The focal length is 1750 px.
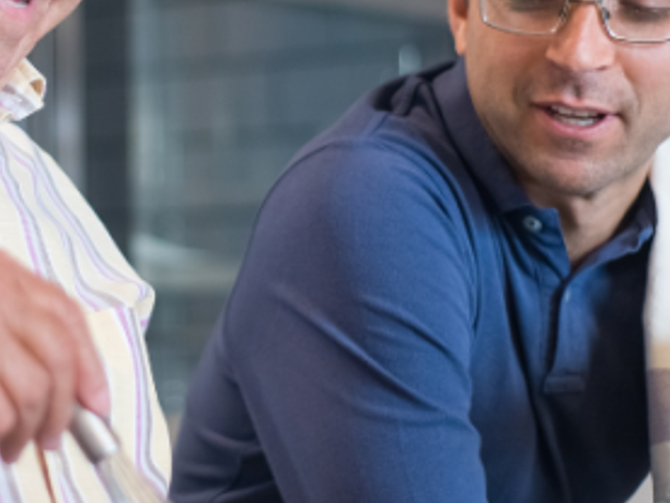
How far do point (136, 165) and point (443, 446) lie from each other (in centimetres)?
112

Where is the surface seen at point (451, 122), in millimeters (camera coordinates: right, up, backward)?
(91, 103, -1396)

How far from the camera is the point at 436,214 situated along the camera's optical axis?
1.30 metres

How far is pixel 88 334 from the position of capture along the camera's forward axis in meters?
0.71

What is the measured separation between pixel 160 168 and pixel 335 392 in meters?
1.11

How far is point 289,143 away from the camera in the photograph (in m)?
2.47

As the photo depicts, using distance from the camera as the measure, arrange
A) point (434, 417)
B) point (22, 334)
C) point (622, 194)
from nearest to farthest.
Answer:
point (22, 334) < point (434, 417) < point (622, 194)

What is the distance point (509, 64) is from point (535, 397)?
26cm

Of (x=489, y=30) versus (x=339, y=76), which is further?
(x=339, y=76)

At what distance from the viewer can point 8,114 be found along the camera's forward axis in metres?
1.06

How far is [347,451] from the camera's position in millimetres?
1216

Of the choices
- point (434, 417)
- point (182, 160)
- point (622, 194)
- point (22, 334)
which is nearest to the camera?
point (22, 334)

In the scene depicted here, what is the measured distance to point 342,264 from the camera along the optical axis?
1.25m

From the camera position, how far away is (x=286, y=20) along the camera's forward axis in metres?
2.46

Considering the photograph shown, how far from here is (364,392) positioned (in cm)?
122

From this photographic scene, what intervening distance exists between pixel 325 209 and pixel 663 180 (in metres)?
0.33

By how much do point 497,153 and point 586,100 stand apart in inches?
3.3

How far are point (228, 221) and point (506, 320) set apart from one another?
1080 millimetres

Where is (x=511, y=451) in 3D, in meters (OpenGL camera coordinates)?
(0.13, -0.15, -1.36)

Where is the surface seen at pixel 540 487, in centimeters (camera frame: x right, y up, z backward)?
(16, -18, -139)

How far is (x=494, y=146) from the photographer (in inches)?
53.7

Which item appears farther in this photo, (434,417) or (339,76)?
(339,76)

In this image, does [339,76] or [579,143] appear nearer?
[579,143]
